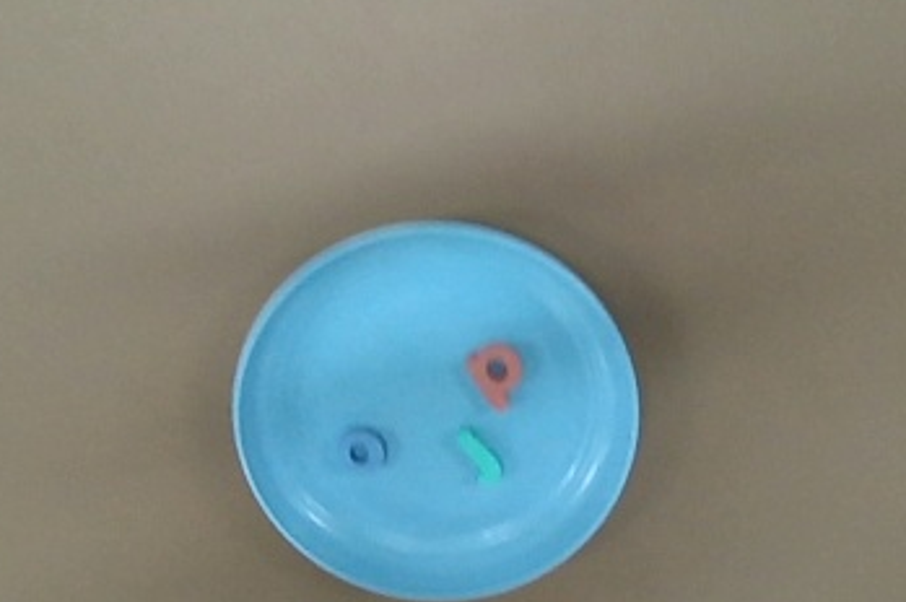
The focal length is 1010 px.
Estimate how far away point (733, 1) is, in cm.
45.5
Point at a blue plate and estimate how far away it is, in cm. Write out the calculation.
Pixel: (437, 385)
Endpoints: (234, 412), (637, 412)
Span in pixels = 637 - 234 = 403 px
Physical span ≈ 19.6 cm
Distance from the camera = focal length * physical span / span in pixels = 1010 * 19.6 / 403 = 49.1 cm
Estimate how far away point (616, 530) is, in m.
0.53
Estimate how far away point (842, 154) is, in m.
0.47
